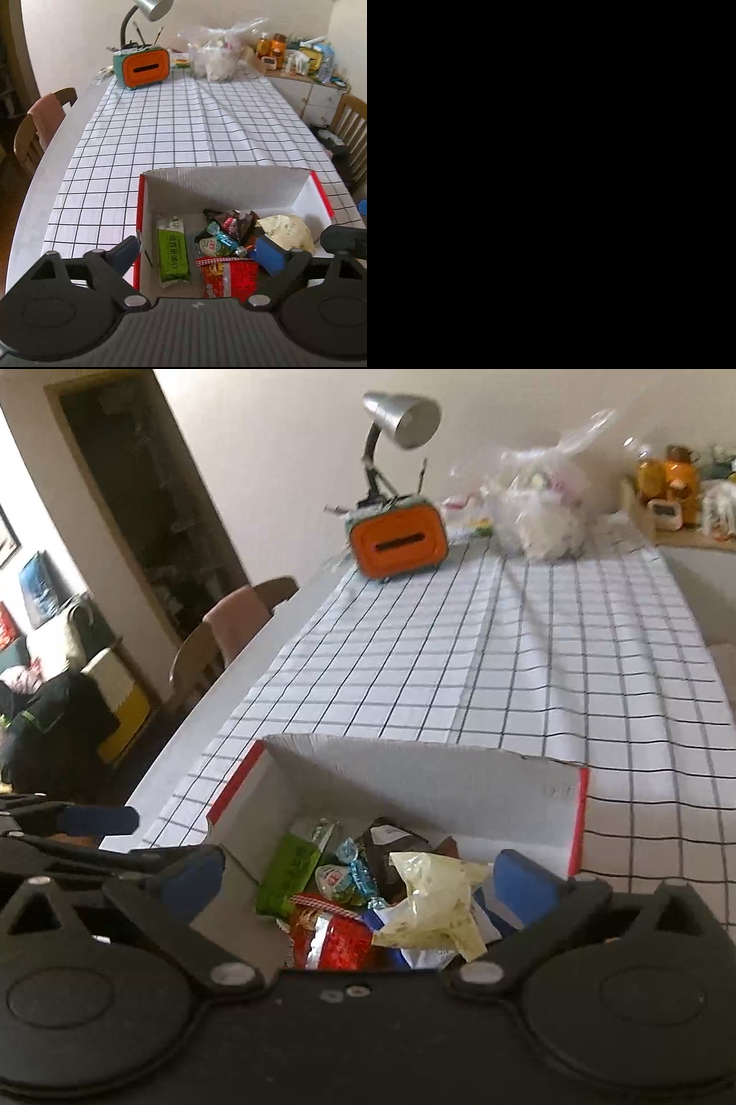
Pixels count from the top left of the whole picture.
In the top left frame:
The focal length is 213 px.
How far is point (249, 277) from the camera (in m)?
0.263
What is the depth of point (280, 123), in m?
0.607
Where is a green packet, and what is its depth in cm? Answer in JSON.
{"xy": [173, 254], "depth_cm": 31.0}
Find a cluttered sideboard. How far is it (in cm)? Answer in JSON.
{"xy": [298, 56], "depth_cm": 82.9}
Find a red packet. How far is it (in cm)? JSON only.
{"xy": [227, 275], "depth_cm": 26.5}
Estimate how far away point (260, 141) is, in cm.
53.9
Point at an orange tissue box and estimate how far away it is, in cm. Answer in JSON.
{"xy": [146, 68], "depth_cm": 66.8}
